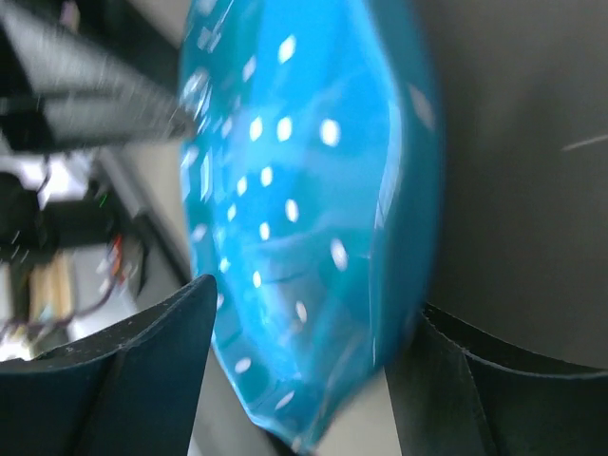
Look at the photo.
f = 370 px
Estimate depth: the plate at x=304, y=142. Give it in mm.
Approx. 151 millimetres.
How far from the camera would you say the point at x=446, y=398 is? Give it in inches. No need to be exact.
Approx. 3 inches.
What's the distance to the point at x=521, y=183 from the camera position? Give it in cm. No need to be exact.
Approx. 11 centimetres.
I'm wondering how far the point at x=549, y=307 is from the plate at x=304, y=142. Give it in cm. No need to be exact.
Approx. 10 centimetres.
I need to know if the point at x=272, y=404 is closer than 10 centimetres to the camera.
No.
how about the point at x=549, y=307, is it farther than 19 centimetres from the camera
No.
